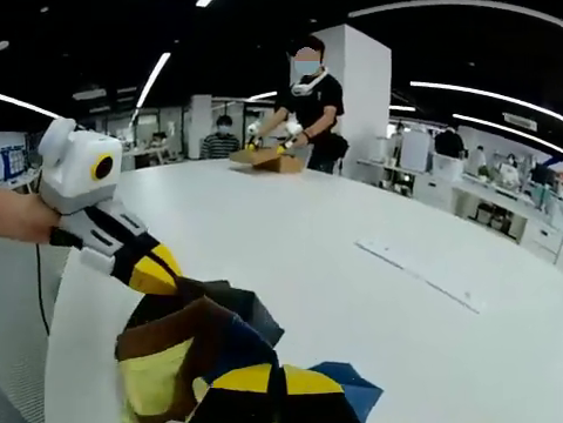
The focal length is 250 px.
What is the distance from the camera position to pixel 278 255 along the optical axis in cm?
44.6

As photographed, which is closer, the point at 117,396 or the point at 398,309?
the point at 117,396

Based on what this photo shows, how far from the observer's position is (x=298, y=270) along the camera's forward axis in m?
0.401

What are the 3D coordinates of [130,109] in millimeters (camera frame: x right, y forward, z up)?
(-3882, 5336, 2858)

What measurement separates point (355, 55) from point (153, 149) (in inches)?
175.29

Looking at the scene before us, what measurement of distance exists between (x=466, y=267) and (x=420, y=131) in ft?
7.259

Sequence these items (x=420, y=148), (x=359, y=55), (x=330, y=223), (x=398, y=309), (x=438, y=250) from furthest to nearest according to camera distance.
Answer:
(x=359, y=55), (x=420, y=148), (x=330, y=223), (x=438, y=250), (x=398, y=309)

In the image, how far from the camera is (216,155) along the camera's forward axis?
2.869 m

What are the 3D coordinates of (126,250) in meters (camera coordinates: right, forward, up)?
(-0.138, 0.189, -0.031)

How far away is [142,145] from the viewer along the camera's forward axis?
5.258m

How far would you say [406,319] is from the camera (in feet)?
0.945

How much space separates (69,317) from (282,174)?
1.122 m

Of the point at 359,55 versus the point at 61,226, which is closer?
the point at 61,226

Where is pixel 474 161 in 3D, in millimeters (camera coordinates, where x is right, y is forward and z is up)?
(4183, 4173, 1273)

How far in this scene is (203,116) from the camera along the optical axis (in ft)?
18.568

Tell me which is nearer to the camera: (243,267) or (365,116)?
(243,267)

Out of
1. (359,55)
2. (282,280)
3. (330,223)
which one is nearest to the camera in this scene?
(282,280)

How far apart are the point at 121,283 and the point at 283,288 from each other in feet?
0.865

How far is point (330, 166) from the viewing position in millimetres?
1667

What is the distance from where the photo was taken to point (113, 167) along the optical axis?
0.193 m

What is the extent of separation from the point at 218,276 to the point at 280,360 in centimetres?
18.4

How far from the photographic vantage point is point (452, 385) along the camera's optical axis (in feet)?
0.571

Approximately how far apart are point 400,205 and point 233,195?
23.92 inches
